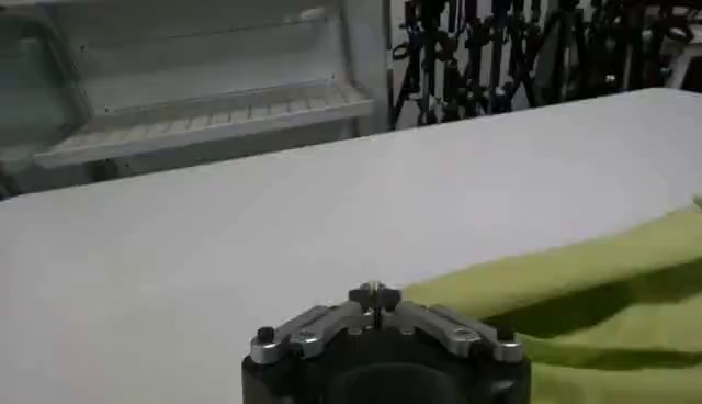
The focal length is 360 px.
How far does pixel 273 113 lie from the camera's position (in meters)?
1.043

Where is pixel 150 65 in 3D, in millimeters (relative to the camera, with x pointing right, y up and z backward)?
(-674, 473, -1202)

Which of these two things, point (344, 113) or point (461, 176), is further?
point (344, 113)

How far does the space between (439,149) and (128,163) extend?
1196 millimetres

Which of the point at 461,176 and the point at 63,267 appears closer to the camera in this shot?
the point at 63,267

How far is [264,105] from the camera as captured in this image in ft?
3.657

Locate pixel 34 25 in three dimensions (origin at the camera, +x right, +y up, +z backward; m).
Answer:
(-0.927, 0.528, -1.054)

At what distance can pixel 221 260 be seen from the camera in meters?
0.359

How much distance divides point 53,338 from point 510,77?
1.571 meters

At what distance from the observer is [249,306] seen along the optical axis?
299 millimetres

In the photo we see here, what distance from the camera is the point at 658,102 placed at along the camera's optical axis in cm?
65.9

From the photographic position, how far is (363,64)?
1093 millimetres

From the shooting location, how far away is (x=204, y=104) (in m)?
1.198

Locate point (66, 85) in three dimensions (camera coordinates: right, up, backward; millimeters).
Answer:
(-914, 389, -1148)

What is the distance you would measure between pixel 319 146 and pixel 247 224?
23.7cm

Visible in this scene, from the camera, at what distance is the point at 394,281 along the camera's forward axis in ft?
1.017

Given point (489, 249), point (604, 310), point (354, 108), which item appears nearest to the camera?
point (604, 310)

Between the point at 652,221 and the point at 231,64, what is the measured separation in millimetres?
1262

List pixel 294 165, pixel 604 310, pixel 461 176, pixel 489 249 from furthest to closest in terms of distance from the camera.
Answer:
pixel 294 165 → pixel 461 176 → pixel 489 249 → pixel 604 310

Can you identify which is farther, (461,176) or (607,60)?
(607,60)

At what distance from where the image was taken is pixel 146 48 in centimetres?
117.8

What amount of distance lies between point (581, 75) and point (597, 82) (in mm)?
82

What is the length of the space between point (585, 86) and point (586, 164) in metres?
1.051
